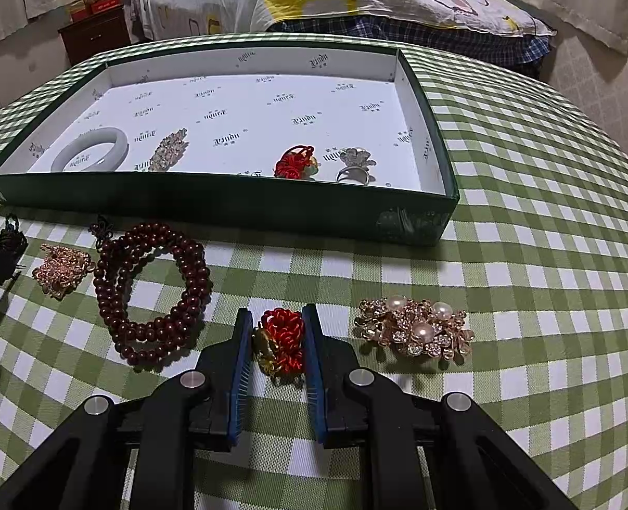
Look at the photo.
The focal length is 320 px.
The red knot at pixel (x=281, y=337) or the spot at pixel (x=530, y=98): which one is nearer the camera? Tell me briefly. It's the red knot at pixel (x=281, y=337).
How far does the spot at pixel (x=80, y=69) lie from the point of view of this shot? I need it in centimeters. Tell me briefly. The depth is 41.0 cm.
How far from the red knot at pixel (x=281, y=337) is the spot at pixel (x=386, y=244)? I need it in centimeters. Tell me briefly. They're about 7.3 cm apart.
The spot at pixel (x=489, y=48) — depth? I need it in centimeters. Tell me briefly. Maybe 78.9 cm.
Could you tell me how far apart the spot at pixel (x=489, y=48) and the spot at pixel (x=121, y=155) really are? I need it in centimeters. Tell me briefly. Close to 114.1 cm.
